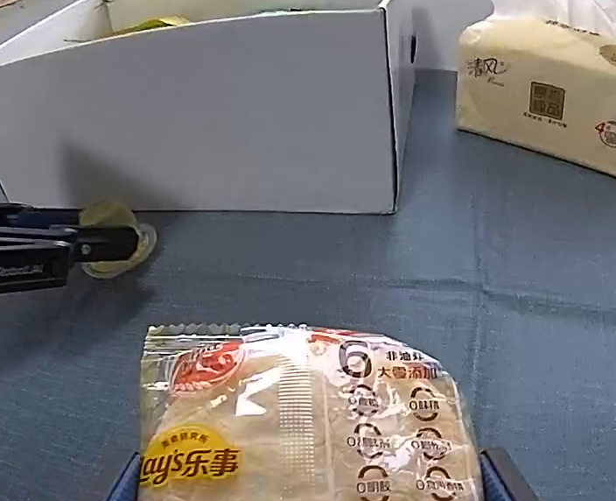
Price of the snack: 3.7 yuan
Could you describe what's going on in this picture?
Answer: A clear snack packet with red, yellow and black printing is at the bottom of the view, between the edges of a gripper. Behind it, a white open-topped box and a pack of tissues sit on a blue-grey cloth. On the left, a dark gripper reaches towards a small round, pale yellowish item.
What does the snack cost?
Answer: The snack costs 3.7 yuan.
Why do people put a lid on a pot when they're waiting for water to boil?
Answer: A lid traps heat and steam, so the water boils faster.
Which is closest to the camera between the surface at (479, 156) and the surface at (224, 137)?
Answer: the surface at (224, 137)
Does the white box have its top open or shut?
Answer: Open at the top
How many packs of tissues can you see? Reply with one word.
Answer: One
